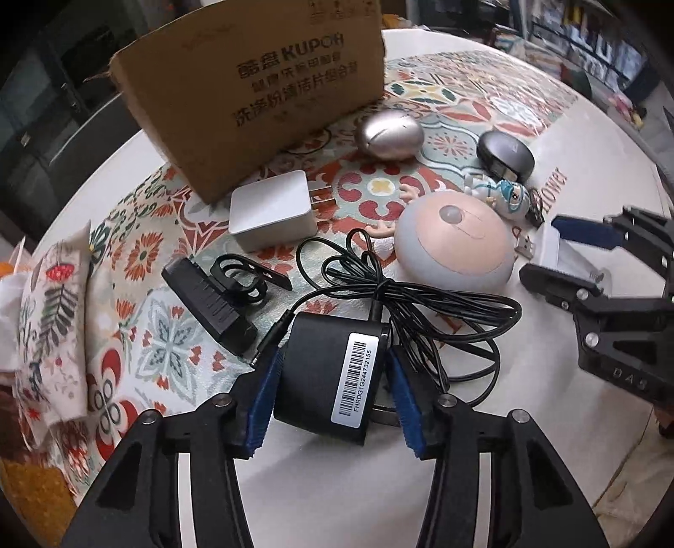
deeper of the spot at column 447, row 444 and the spot at column 215, row 83:
spot at column 215, row 83
camera depth of the spot at column 148, row 144 (mm):
301
the spot at column 374, row 382 depth estimate (mm):
94
greater camera distance (the spot at column 191, row 316, the spot at column 247, row 487):
spot at column 191, row 316
viewer distance to the spot at column 132, row 358 (mm):
142
